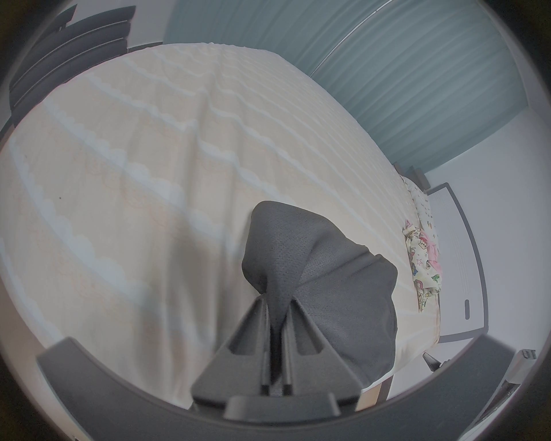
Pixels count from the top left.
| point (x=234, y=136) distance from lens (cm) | 16.9 |
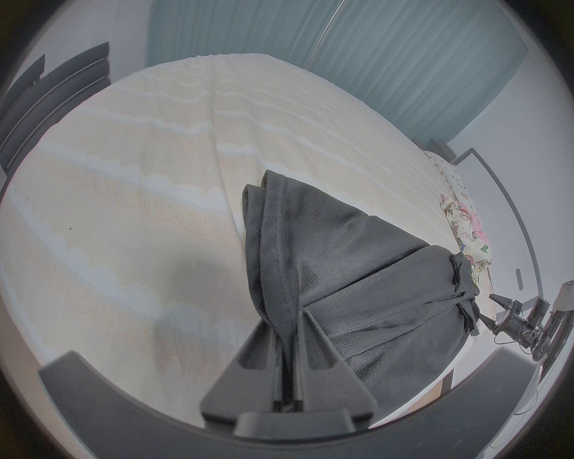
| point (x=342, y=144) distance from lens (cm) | 23.8 |
